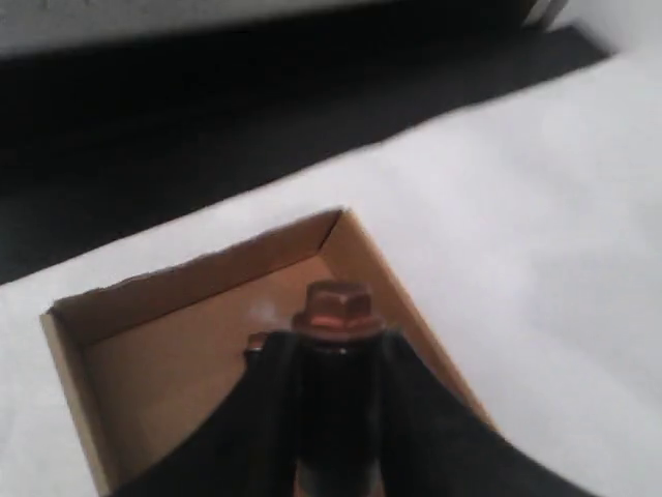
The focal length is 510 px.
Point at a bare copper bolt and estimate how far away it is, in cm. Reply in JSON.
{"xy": [336, 315], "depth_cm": 10.5}
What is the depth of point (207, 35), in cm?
29.2
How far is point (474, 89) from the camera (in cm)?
32.0
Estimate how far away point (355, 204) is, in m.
0.27
